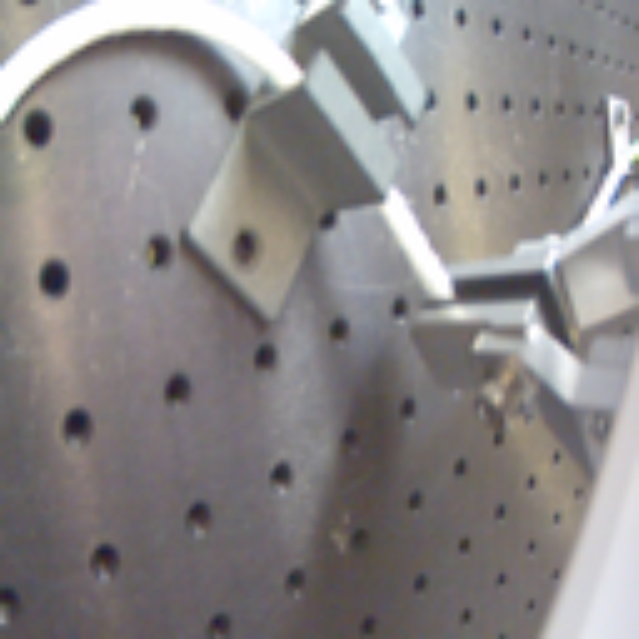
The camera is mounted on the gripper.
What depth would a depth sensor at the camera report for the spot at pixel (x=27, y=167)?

3.9 inches

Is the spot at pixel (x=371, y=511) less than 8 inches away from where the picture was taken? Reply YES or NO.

YES

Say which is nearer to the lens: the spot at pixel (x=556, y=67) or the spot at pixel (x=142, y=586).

the spot at pixel (x=142, y=586)

